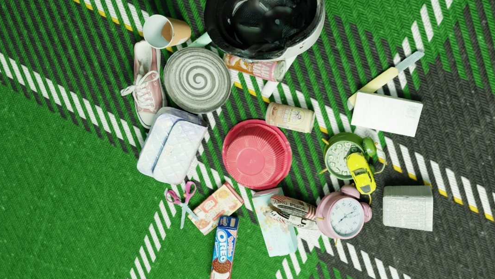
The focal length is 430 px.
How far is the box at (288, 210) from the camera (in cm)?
107.8
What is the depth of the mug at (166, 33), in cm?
104.7
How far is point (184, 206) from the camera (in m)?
1.171
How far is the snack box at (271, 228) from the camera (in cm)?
113.0
